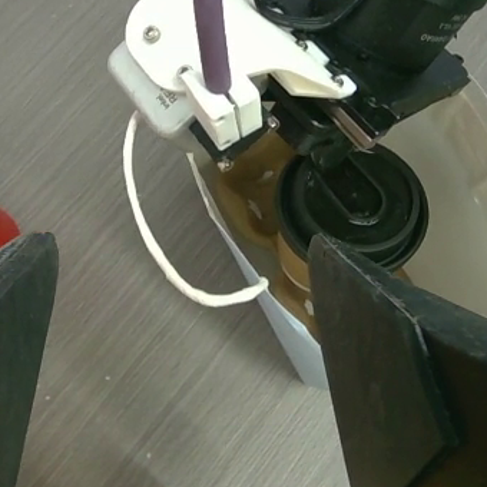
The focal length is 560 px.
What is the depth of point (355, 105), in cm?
20.7
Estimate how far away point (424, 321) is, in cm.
8.6
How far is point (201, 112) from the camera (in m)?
0.159
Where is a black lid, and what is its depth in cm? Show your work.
Position in the image: (365, 202)
Opposite edges: (281, 223), (425, 202)
Size in pixels = √((425 - 281)² + (223 - 202)²) = 146 px
Real size ≈ 8.2 cm
Distance from the camera = focal length · real size / size in pixels = 560 · 8.2 / 146 = 31.5 cm
